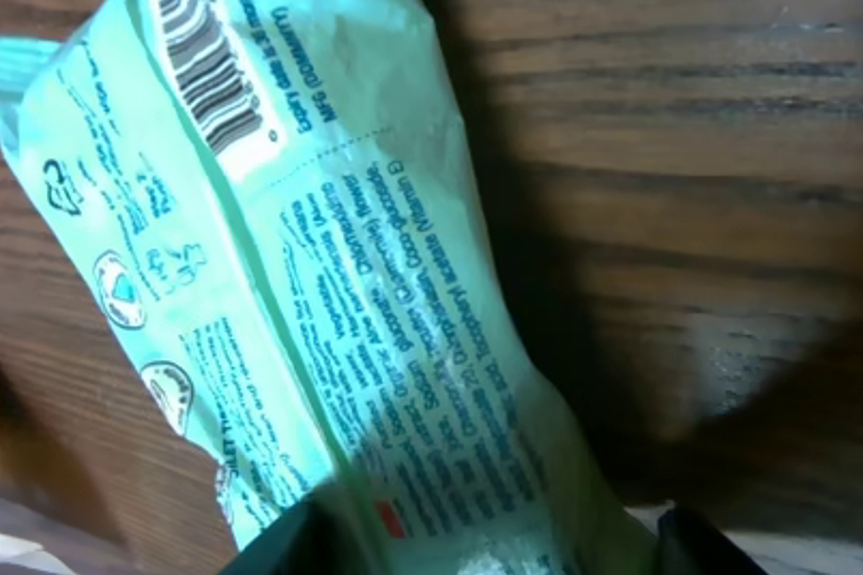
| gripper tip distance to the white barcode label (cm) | 7.1 |
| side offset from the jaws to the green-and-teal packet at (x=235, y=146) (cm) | 3.0 left |
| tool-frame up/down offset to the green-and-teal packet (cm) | 5.4 up |
